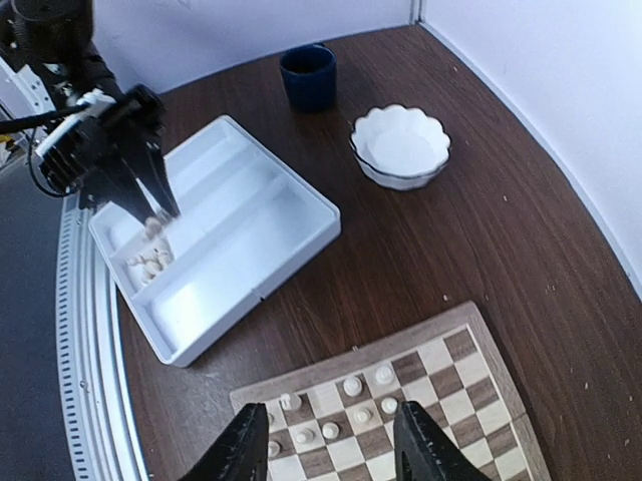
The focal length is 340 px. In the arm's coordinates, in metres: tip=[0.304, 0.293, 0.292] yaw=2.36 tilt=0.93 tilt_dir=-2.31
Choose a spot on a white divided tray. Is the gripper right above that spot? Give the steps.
White divided tray: at (253, 222)
Going straight down, the gripper lands at: (348, 416)
Offset right in the picture ≈ -0.118 m
Offset up in the picture ≈ 0.241 m
Picture right, in the arm's axes = (cos(yaw), sin(yaw)) = (cos(2.36), sin(2.36)) = (-0.710, 0.704)
Picture up, in the arm's axes = (-sin(yaw), cos(yaw)) = (-0.704, -0.710)
Move = offset right × picture right + offset up × picture up = -0.118 × (-0.710, 0.704) + 0.241 × (-0.704, -0.710) = (-0.086, -0.254) m
Target = tip + move = (0.304, 0.293) + (-0.086, -0.254) = (0.218, 0.039) m
Length of the move = √((-0.086)² + (-0.254)²) = 0.268 m
Lined up (within 0.02 m)? 0.268 ≥ 0.02, so no
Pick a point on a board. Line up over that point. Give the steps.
Board: at (448, 368)
Going straight down, the gripper lands at: (348, 416)
Offset right in the picture ≈ 0.106 m
Offset up in the picture ≈ 0.042 m
Picture right, in the arm's axes = (cos(yaw), sin(yaw)) = (cos(2.36), sin(2.36)) = (-0.710, 0.704)
Picture up, in the arm's axes = (-sin(yaw), cos(yaw)) = (-0.704, -0.710)
Move = offset right × picture right + offset up × picture up = 0.106 × (-0.710, 0.704) + 0.042 × (-0.704, -0.710) = (-0.105, 0.045) m
Target = tip + move = (0.304, 0.293) + (-0.105, 0.045) = (0.199, 0.338) m
Length of the move = √((-0.105)² + 0.045²) = 0.114 m
Lined up to begin with (within 0.02 m)? 0.114 ≥ 0.02, so no
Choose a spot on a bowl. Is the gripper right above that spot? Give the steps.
Bowl: at (399, 144)
Going straight down, the gripper lands at: (348, 416)
Offset right in the picture ≈ 0.090 m
Offset up in the picture ≈ 0.360 m
Picture right, in the arm's axes = (cos(yaw), sin(yaw)) = (cos(2.36), sin(2.36)) = (-0.710, 0.704)
Picture up, in the arm's axes = (-sin(yaw), cos(yaw)) = (-0.704, -0.710)
Move = offset right × picture right + offset up × picture up = 0.090 × (-0.710, 0.704) + 0.360 × (-0.704, -0.710) = (-0.317, -0.192) m
Target = tip + move = (0.304, 0.293) + (-0.317, -0.192) = (-0.013, 0.101) m
Length of the move = √((-0.317)² + (-0.192)²) = 0.371 m
Lined up (within 0.02 m)? 0.371 ≥ 0.02, so no
